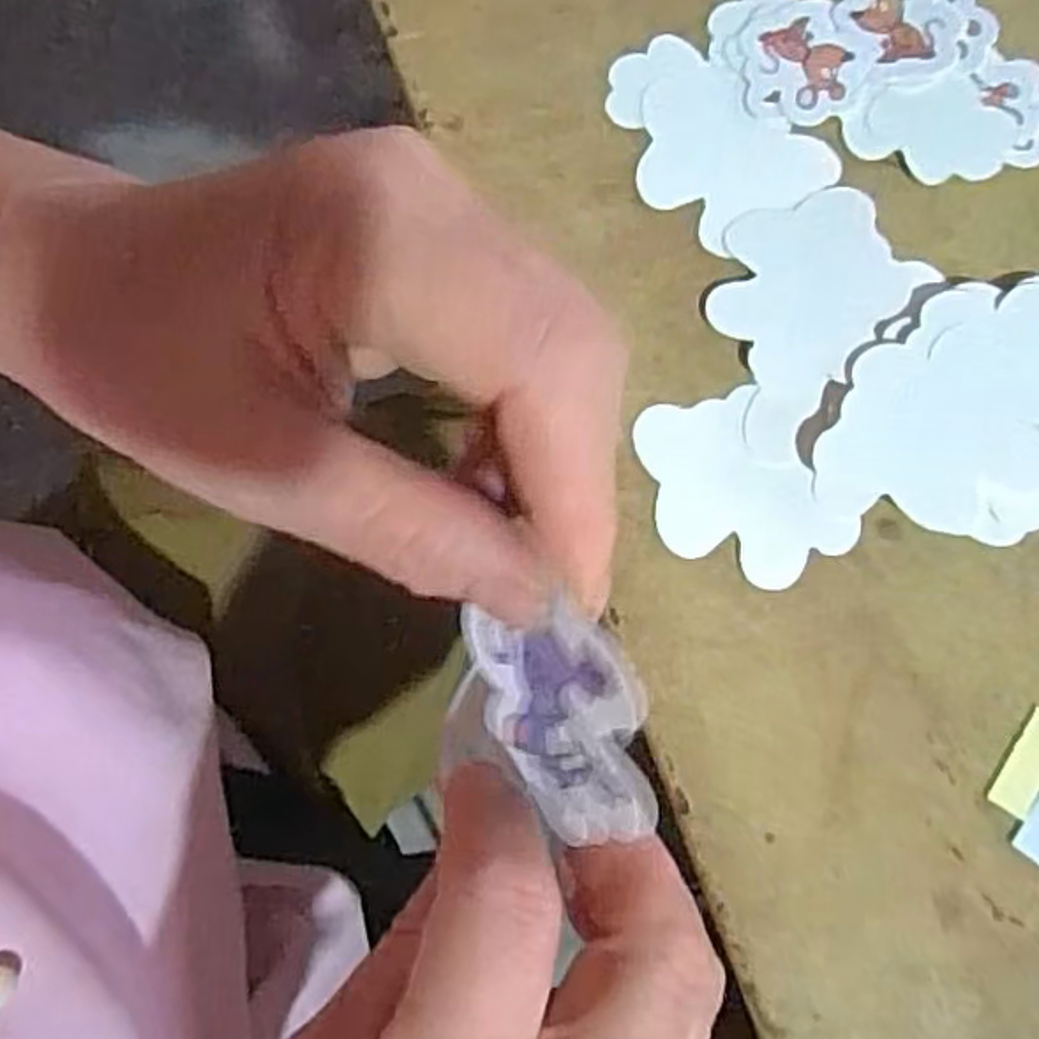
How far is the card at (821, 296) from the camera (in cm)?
29.0
